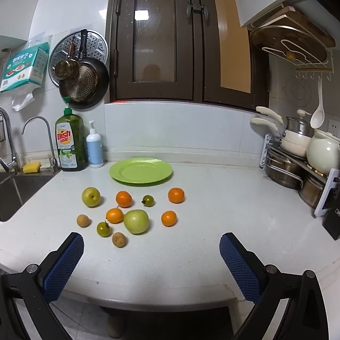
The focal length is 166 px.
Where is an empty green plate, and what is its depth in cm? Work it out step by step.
Location: (140, 170)
Opposite edges: (109, 172), (173, 170)
Span in the image = √((173 − 109)² + (172 − 170)²) = 64 px
Physical span ≈ 21.7 cm
Depth = focal length × physical span / span in the image = 166 × 21.7 / 64 = 56.3 cm
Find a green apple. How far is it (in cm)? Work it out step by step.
Location: (136, 221)
Opposite edges: (134, 209), (139, 234)
Span in the image = √((139 − 134)² + (234 − 209)²) = 25 px
Physical span ≈ 4.9 cm
Depth = focal length × physical span / span in the image = 166 × 4.9 / 25 = 32.5 cm
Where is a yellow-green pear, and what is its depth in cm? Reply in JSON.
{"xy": [90, 197], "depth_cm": 38.0}
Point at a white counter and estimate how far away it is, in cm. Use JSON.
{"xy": [203, 209], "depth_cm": 39.8}
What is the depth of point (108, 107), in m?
0.60
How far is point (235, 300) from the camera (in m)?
0.18
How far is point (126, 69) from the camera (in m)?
0.58
